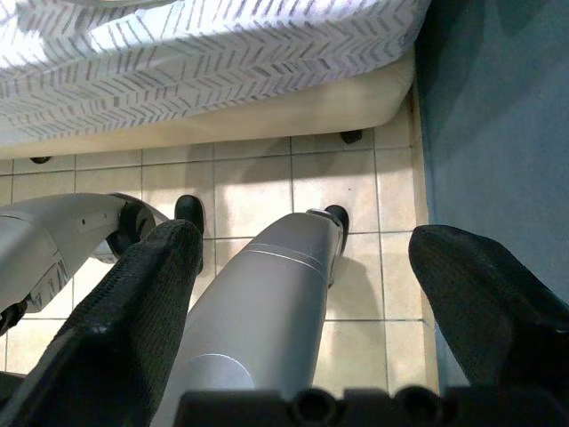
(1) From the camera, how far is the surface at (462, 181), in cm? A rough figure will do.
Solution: 50 centimetres.
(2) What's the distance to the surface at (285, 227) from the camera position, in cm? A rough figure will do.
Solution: 31 centimetres.
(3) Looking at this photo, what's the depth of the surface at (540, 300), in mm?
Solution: 63 millimetres.
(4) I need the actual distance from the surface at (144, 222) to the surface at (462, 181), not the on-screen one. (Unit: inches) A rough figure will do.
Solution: 18 inches.
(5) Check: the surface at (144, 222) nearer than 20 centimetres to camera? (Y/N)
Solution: N.
